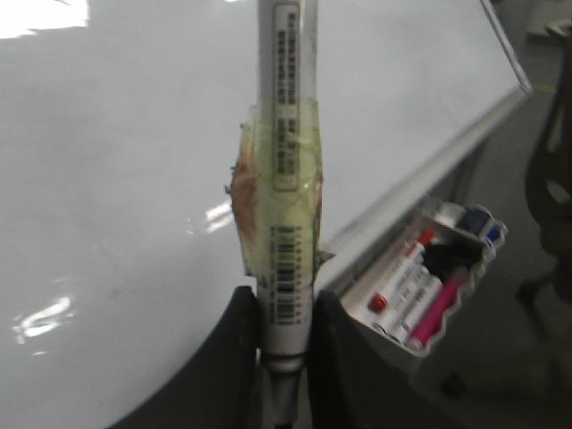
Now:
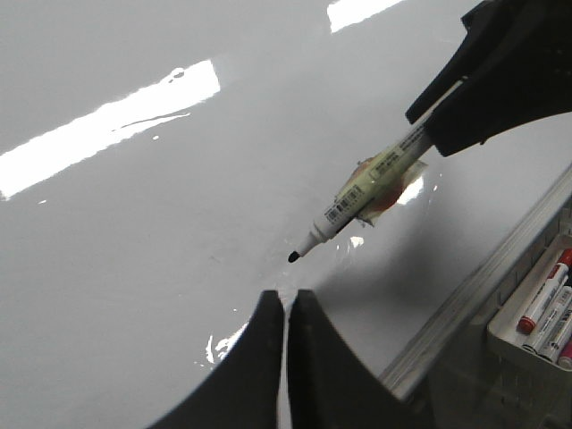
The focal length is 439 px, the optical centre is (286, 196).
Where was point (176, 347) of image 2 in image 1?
out of view
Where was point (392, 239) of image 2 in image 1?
hidden
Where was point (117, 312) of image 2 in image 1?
out of view
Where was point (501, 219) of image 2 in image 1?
[381, 170]
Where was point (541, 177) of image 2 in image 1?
[425, 135]
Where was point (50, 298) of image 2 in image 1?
out of view
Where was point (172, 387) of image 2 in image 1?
out of view
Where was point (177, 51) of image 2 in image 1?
out of view
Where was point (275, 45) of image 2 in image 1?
out of view
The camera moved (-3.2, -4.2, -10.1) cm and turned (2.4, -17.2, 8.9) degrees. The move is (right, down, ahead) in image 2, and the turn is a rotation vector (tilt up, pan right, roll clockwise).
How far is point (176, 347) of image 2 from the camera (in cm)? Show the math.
Same point in image 1: out of view, so can't triangulate
Depth ≈ 24.6 cm
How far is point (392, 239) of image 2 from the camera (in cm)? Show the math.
Same point in image 1: hidden, so can't triangulate
Depth ≈ 32.6 cm
